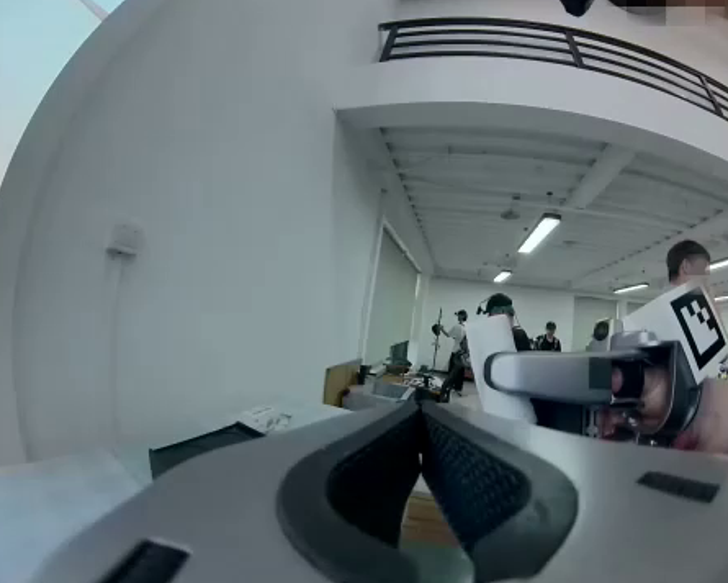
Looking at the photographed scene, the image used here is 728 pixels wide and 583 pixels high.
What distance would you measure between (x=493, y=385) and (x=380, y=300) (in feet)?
10.39

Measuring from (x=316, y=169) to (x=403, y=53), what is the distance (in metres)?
1.28

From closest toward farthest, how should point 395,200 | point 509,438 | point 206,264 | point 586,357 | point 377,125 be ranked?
point 509,438 < point 586,357 < point 206,264 < point 377,125 < point 395,200

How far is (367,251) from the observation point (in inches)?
91.10

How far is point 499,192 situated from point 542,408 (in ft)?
9.11

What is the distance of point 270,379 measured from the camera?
123.4 cm

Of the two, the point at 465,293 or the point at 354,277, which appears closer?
the point at 354,277

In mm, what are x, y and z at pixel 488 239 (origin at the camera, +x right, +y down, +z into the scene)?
(1958, -829, 3542)

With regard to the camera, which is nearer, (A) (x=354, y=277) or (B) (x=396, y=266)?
(A) (x=354, y=277)

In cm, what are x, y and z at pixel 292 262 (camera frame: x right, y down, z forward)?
(-38.6, -15.1, 132.3)

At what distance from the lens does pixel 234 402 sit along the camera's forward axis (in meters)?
1.01

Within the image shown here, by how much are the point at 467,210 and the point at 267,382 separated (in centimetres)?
285.6

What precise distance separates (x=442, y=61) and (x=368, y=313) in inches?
83.24

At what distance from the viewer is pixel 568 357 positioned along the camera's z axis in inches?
4.50

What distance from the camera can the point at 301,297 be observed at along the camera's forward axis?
4.725 ft

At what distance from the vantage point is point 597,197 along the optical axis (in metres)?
1.75

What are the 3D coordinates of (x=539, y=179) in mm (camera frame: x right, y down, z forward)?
(1644, -1095, 1861)

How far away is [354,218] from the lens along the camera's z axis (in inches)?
77.42

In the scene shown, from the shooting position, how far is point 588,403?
4.03 inches

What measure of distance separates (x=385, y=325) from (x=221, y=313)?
2804 mm

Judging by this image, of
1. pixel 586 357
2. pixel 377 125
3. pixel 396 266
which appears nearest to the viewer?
pixel 586 357

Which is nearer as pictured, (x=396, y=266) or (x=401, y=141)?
(x=401, y=141)

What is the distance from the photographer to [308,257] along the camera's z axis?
1.46 m
